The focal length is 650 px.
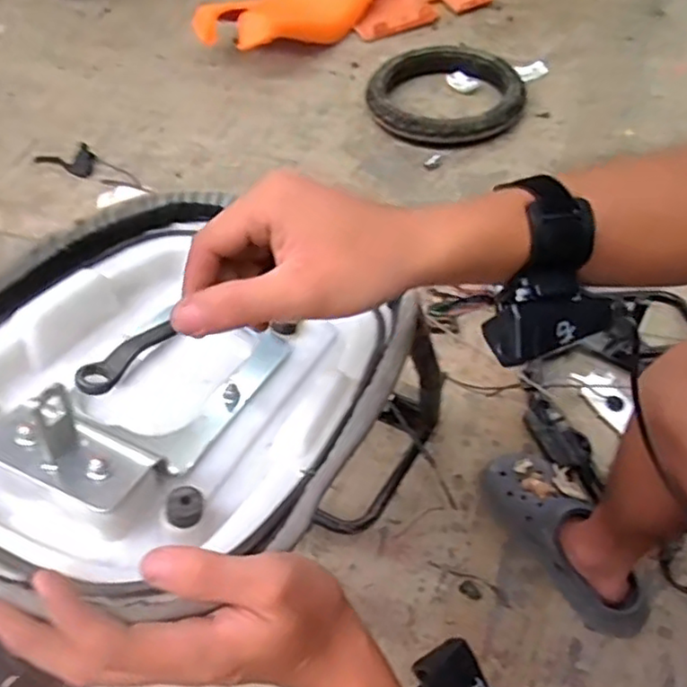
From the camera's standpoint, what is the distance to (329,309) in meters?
0.312

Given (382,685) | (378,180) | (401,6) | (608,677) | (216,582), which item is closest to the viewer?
(216,582)

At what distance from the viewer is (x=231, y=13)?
1.603m

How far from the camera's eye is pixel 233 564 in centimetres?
29.8

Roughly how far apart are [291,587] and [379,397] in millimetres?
136

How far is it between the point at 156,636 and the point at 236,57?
5.483 feet

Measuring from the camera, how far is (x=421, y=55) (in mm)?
1490

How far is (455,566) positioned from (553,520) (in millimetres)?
150

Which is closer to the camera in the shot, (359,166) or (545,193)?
(545,193)

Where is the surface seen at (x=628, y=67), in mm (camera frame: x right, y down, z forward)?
(666, -645, 1498)

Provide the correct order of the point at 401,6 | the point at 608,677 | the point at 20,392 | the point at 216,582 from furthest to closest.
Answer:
the point at 401,6 > the point at 608,677 > the point at 20,392 > the point at 216,582

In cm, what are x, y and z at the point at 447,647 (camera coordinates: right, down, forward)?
(5.9, 17.2, 36.7)

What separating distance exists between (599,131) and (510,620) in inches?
42.36

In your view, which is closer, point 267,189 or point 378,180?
point 267,189

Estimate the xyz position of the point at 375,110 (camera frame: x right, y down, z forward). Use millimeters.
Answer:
(73, -520, 1457)

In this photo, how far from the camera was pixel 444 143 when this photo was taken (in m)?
1.393

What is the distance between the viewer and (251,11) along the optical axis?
1564 mm

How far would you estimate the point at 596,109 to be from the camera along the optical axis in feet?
4.775

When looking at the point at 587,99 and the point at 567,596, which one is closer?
the point at 567,596

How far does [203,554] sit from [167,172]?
4.187ft

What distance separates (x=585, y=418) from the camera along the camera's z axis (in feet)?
3.336

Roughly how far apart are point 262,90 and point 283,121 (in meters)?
0.139

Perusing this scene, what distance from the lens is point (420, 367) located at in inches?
31.65
